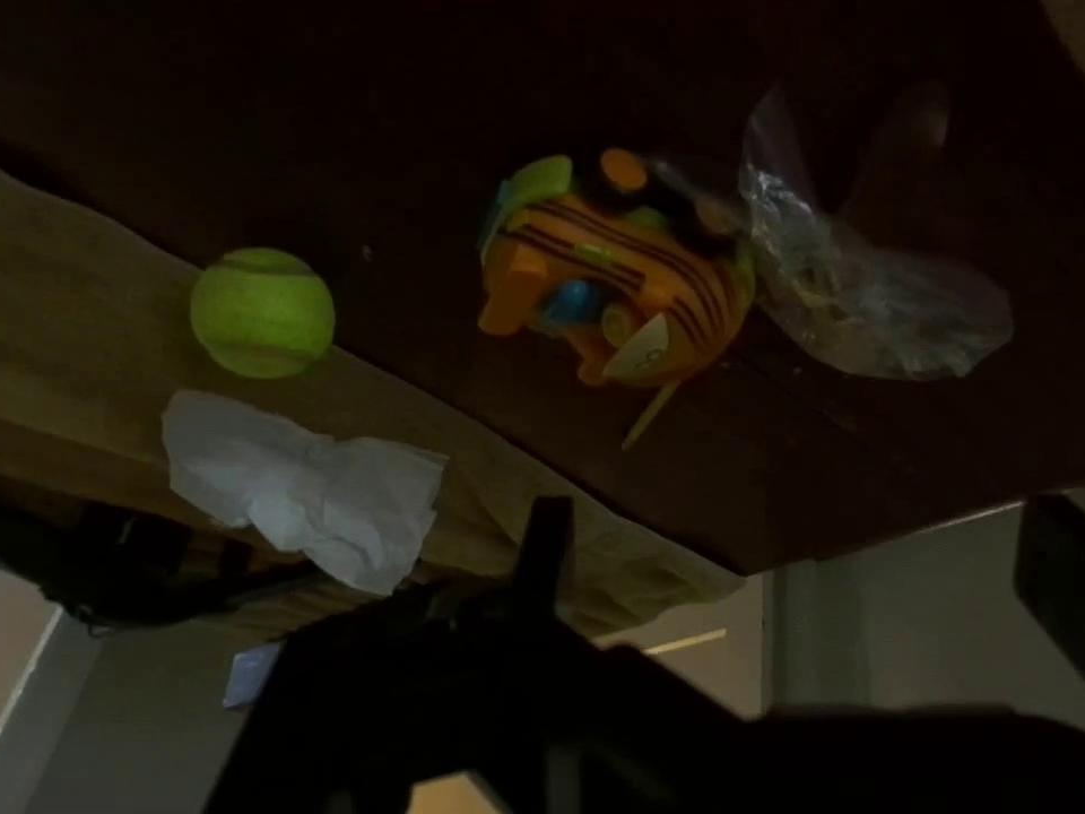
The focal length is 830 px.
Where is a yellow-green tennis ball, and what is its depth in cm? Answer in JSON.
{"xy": [260, 306], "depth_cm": 37.3}
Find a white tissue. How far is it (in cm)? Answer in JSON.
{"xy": [330, 495], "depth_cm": 52.5}
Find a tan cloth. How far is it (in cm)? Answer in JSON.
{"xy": [59, 352], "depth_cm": 48.6}
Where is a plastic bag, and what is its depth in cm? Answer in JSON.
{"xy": [897, 314], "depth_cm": 34.4}
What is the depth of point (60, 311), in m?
0.455
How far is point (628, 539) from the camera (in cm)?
61.9
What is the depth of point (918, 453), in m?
0.511
